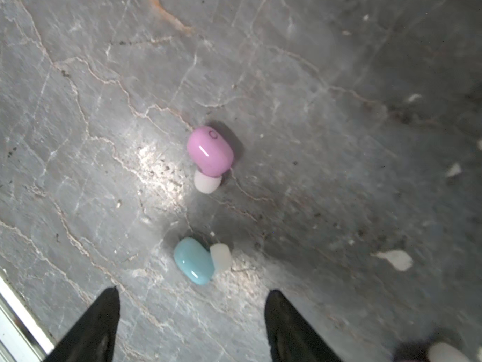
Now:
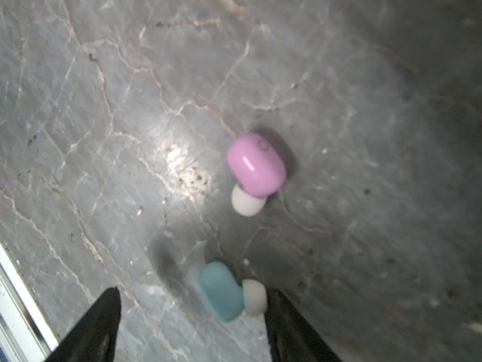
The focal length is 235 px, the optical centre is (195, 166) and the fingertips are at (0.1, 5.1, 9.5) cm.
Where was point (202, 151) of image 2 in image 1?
[167, 145]
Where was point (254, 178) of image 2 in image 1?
[208, 161]
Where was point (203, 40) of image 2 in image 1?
[160, 54]
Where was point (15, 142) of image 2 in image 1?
out of view
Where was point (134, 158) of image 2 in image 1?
[110, 158]
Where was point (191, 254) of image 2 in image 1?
[167, 235]
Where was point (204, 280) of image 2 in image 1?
[179, 255]
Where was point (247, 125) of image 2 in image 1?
[202, 120]
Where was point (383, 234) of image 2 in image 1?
[310, 194]
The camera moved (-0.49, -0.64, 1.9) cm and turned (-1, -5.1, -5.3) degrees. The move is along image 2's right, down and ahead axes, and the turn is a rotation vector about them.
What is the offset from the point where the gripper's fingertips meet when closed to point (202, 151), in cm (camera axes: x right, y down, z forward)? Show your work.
Same point in image 1: (167, 145)
Lens distortion: small
Corrected for the turn = (167, 145) rotated by (1, 5.1, 5.3) degrees = (190, 139)
Shift in x = 190 - 202 = -12 px
Pixels from centre = 190 - 195 = -5 px
Depth = (focal length · move right - pixels from centre · move ahead) / shift = (235 · (-0.49) - (-5) · 1.9) / (-12) = (-115.15 - (-9.5)) / (-12) = -105.65 / (-12) = 8.8 cm
Right of the camera = (x - centre x) · depth / focal length = (202 - 195) · 8.8 / 235 = 0.3 cm
Down from the camera = (y - centre y) · depth / focal length = (151 - 166) · 8.8 / 235 = -0.6 cm
From the fingertips = (right, down, depth) - fingertips = (0.3, -0.6, 8.8) - (0.1, 5.1, 9.5) = (0.2, -5.7, -0.7) cm
Would the fingertips close on that exact spot? no
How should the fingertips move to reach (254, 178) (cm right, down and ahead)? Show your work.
Same point in image 1: (208, 161)
Lens distortion: small
Corrected for the turn = (208, 161) rotated by (1, 5.1, 5.3) degrees = (230, 159)
Shift in x = 230 - 254 = -24 px
Pixels from centre = 230 - 195 = 35 px
Depth = (focal length · move right - pixels from centre · move ahead) / shift = (235 · (-0.49) - 35 · 1.9) / (-24) = (-115.15 - 66.5) / (-24) = -181.65 / (-24) = 7.6 cm
Right of the camera = (x - centre x) · depth / focal length = (254 - 195) · 7.6 / 235 = 1.9 cm
Down from the camera = (y - centre y) · depth / focal length = (178 - 166) · 7.6 / 235 = 0.4 cm
From the fingertips = (right, down, depth) - fingertips = (1.9, 0.4, 7.6) - (0.1, 5.1, 9.5) = (1.8, -4.7, -1.9) cm
Would the fingertips close on that exact spot? no
